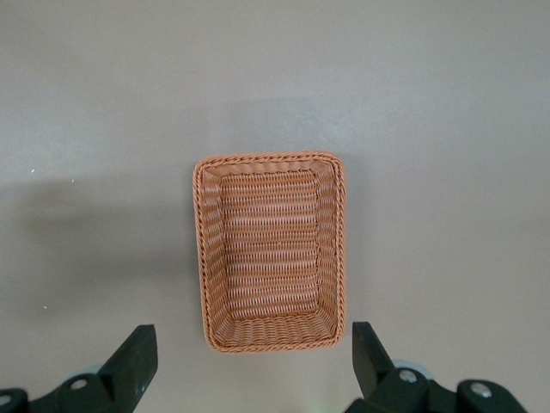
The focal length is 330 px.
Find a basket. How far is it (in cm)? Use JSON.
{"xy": [271, 249], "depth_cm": 60.4}
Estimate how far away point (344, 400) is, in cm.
64.5
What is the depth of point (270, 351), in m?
0.576
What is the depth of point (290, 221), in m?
0.597
